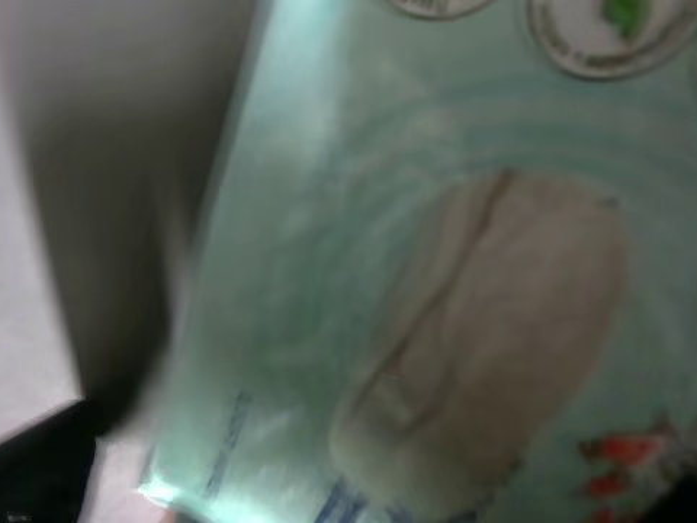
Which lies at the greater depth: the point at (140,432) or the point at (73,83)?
The point at (140,432).

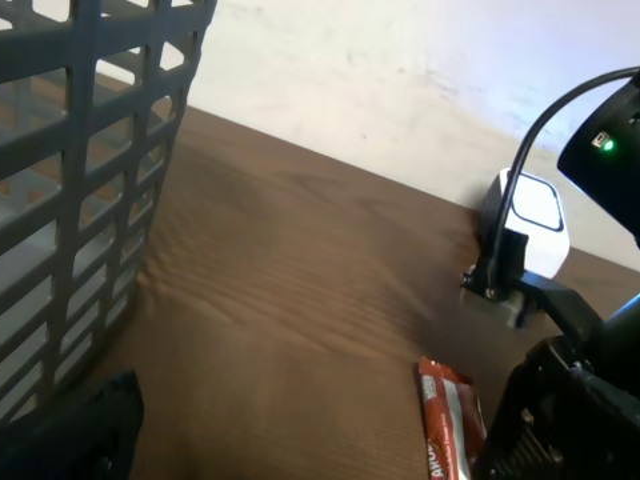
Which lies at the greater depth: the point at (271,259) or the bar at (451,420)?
The point at (271,259).

